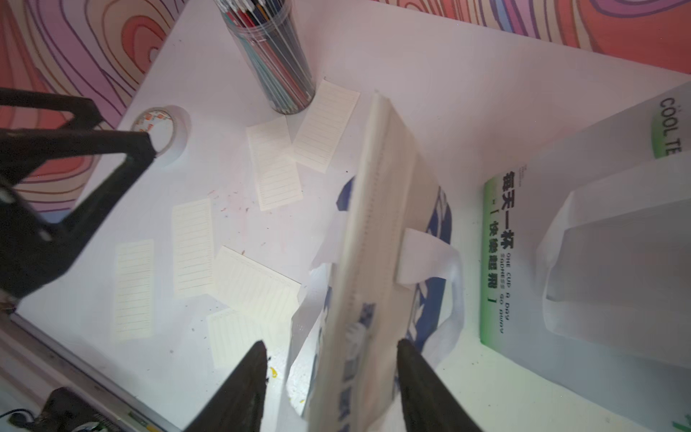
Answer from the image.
(1) In the wrist cam view, is the white receipt at x=332, y=107 up or down from where the gripper points, and by how much? I need it in metres. Round it.
Solution: up 0.06
(2) What distance along the pointing axis separates the jaws from the white receipt at x=332, y=107? I need it in metres. Round it. Leave out the unit.
Solution: 0.37
